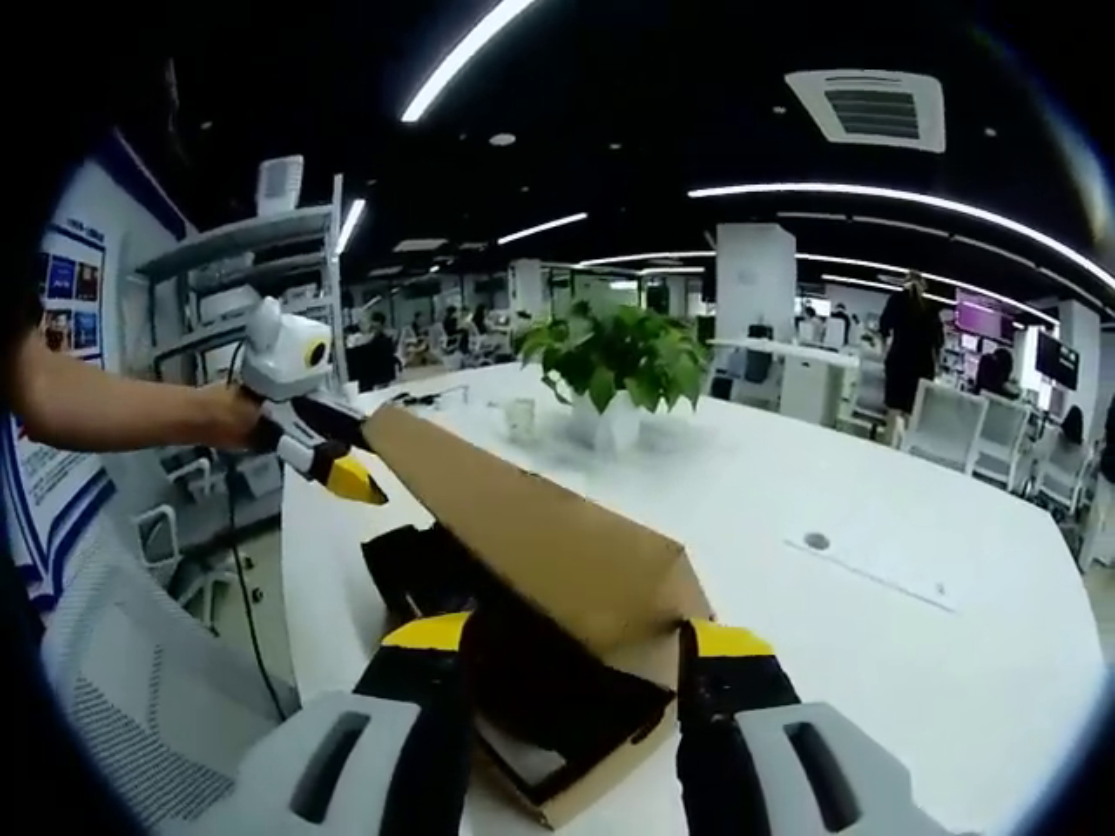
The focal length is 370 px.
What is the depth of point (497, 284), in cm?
602.0
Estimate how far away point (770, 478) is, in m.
0.609
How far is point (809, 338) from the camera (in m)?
4.396
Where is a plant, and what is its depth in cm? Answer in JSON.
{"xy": [636, 349], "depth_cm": 63.4}
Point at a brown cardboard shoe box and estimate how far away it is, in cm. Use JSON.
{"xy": [617, 584], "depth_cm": 10.7}
